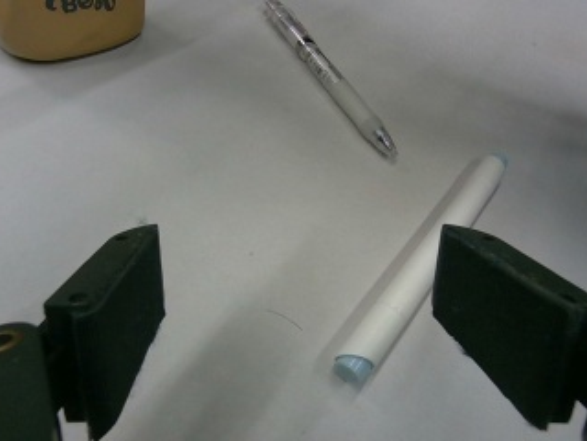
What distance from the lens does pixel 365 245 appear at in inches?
6.87

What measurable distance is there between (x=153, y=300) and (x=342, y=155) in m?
0.14

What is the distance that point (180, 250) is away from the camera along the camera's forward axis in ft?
0.50

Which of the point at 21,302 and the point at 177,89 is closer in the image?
the point at 21,302

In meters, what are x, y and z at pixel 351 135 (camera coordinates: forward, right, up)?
(0.216, 0.030, 0.046)

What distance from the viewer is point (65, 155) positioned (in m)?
0.17

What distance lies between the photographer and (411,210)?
19.3 centimetres

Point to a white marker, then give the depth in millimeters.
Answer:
(417, 271), 164 millimeters

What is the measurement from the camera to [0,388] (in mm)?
50

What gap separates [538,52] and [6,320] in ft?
1.25

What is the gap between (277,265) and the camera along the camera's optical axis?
15.9cm

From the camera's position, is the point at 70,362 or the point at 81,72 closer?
the point at 70,362

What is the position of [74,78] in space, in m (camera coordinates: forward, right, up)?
(0.196, -0.113, 0.073)

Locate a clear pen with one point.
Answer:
(331, 78)

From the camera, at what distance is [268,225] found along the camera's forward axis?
169 millimetres

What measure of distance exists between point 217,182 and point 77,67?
0.10 m

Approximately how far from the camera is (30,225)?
145 mm

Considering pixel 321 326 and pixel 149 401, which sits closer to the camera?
pixel 149 401

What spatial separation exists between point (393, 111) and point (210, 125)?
0.11 m
